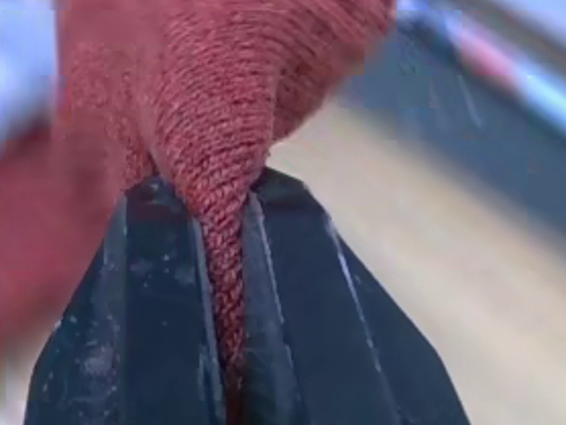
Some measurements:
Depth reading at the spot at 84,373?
66 millimetres
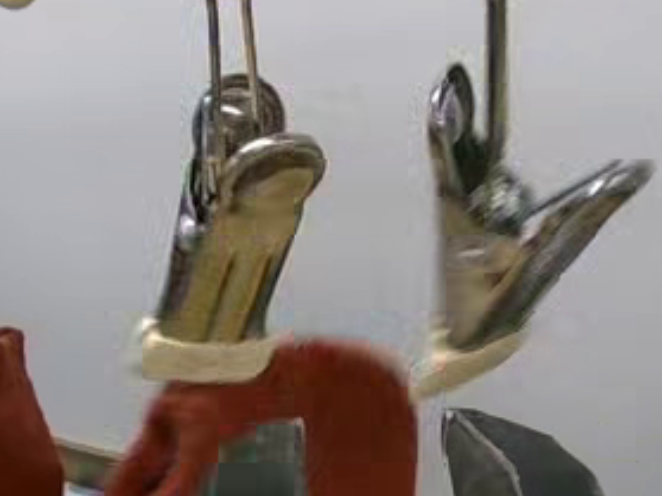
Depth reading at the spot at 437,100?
143 millimetres
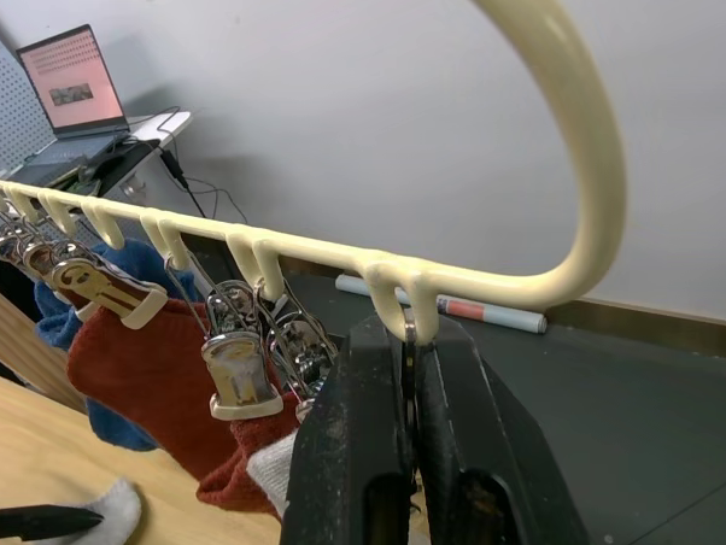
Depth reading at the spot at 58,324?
225 millimetres
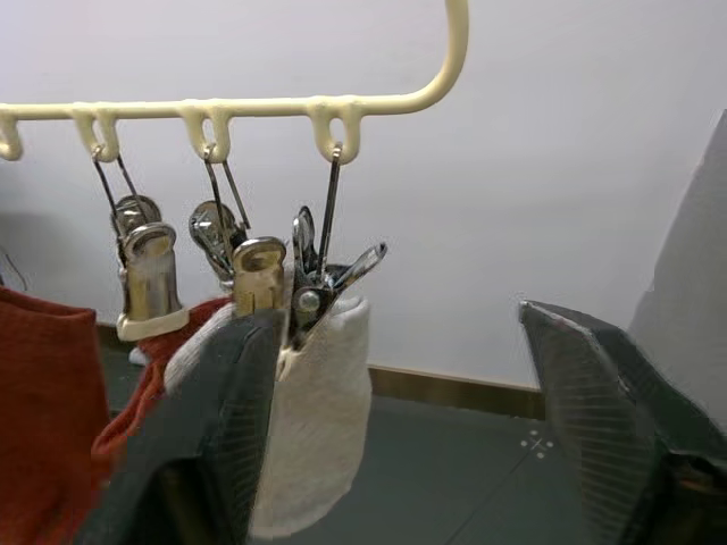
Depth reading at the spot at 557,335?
90 millimetres
